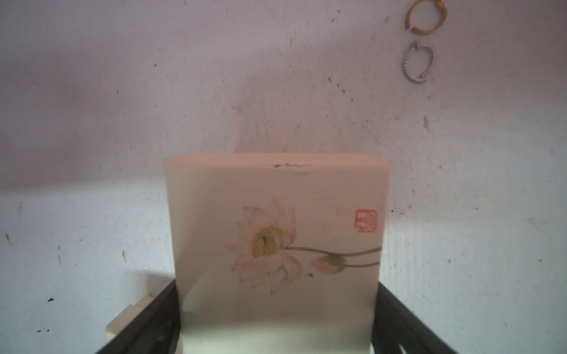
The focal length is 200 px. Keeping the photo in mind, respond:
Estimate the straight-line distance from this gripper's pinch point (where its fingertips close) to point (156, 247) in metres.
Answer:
0.124

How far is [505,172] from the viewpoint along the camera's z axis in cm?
12.5

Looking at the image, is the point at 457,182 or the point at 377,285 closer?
the point at 377,285

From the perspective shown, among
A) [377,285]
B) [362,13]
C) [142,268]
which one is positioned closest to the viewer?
[377,285]

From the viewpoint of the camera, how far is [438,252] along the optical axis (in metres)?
0.138

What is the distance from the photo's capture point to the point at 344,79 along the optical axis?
129 millimetres

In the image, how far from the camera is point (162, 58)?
0.466ft

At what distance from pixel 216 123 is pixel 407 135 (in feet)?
0.427

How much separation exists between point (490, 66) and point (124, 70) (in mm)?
242

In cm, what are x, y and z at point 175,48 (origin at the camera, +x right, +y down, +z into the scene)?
(-7.0, -8.4, 14.0)

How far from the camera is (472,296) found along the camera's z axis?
140 mm

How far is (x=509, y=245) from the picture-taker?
0.131 m

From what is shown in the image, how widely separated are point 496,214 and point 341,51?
0.465 ft

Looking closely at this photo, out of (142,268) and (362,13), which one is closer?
(362,13)

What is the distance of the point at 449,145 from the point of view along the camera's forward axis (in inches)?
5.00

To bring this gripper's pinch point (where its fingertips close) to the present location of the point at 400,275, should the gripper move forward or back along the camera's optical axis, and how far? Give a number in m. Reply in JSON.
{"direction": "forward", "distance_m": 0.049}

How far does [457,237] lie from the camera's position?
0.442 ft

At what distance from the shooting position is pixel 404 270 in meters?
0.143

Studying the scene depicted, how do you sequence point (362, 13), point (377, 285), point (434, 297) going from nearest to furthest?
1. point (377, 285)
2. point (362, 13)
3. point (434, 297)

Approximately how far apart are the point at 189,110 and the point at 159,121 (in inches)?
1.01

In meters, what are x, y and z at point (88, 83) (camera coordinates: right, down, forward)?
(-0.144, -0.067, 0.153)

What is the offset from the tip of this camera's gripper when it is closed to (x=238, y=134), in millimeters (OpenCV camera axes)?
(-28, -79, 48)

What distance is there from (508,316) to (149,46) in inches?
12.18

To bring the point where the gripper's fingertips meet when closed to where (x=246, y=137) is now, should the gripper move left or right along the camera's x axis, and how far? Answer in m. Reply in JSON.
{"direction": "left", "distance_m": 0.021}

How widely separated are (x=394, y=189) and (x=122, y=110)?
0.207 metres

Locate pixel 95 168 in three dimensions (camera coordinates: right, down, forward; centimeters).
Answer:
(-14.8, -0.6, 16.3)

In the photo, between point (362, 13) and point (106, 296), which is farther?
point (106, 296)
